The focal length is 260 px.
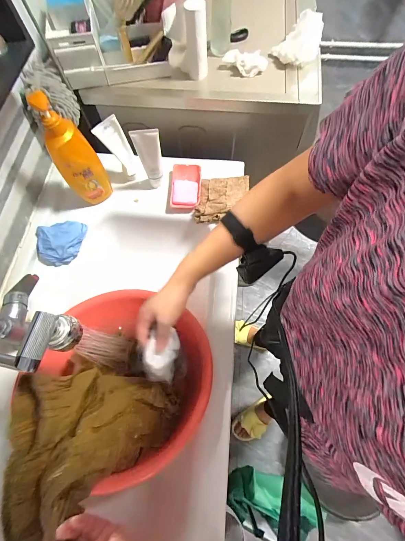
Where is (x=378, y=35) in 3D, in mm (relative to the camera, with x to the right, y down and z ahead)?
(1012, -1347, 1515)

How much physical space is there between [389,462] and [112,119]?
2.206 feet

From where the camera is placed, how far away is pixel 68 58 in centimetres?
57.2

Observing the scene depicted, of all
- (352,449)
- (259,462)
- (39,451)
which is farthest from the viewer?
(259,462)

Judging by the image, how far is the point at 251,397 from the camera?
1272mm

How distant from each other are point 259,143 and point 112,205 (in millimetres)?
438

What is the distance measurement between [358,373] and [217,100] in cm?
62.7

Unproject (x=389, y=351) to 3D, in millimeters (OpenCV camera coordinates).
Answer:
(159, 69, 224)

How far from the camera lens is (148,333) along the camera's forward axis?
415mm

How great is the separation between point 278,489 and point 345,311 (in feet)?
4.058

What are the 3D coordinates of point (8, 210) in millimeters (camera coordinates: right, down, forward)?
(-408, -127, 555)

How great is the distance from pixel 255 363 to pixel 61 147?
1149 mm

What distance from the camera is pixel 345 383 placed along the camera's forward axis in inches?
10.61

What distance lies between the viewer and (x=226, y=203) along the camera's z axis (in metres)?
0.630

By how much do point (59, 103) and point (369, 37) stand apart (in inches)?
72.86

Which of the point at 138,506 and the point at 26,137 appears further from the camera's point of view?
the point at 26,137

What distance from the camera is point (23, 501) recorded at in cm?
30.2

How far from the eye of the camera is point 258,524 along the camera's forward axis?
113.3 cm

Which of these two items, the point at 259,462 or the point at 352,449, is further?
the point at 259,462

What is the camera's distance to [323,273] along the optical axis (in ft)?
0.936

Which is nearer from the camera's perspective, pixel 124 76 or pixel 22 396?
pixel 22 396

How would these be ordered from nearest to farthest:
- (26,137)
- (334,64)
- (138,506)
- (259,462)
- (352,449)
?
(352,449), (138,506), (26,137), (259,462), (334,64)

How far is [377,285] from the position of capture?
0.704 feet
